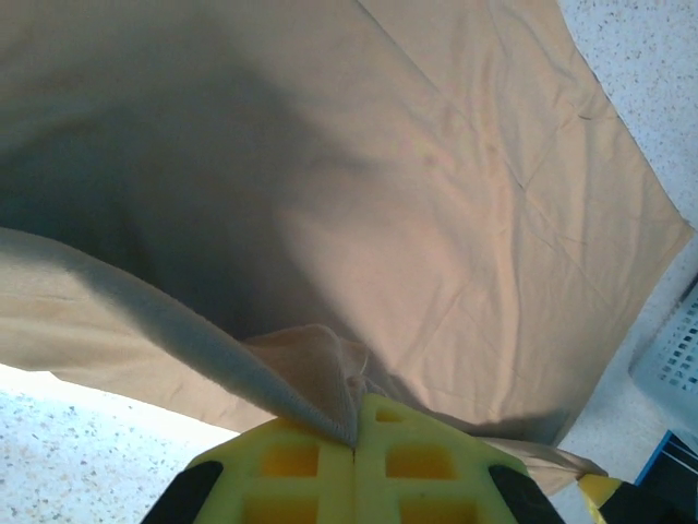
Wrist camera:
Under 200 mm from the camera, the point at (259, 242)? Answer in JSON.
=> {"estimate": false}
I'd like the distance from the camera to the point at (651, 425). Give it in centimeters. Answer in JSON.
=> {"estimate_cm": 59.2}
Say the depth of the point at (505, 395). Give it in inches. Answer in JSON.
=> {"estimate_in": 15.8}
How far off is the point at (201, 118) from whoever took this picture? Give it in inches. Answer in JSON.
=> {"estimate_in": 8.2}
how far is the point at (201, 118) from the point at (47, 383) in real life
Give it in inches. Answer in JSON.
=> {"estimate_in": 6.1}
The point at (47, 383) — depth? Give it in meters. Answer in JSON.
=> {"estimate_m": 0.211}
